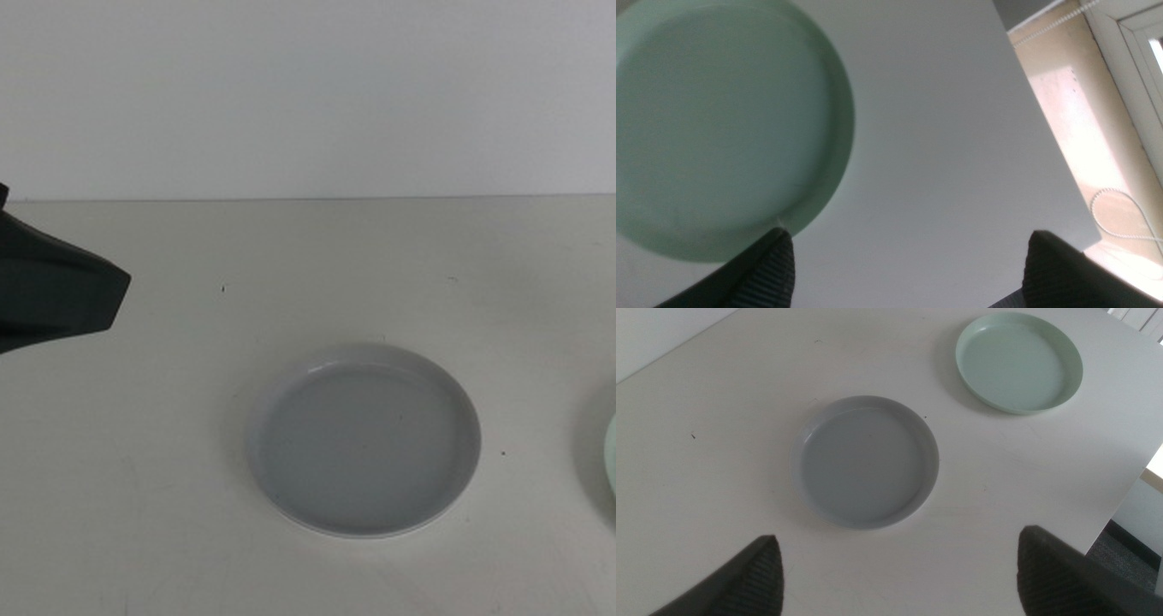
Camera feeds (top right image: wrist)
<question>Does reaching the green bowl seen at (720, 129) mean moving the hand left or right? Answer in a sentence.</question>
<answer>The side of the gripper that the green bowl seen at (720, 129) is on is the left.</answer>
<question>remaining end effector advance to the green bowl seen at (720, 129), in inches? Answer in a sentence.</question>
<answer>To be level with the green bowl seen at (720, 129), the gripper must still advance 6.9 in.</answer>
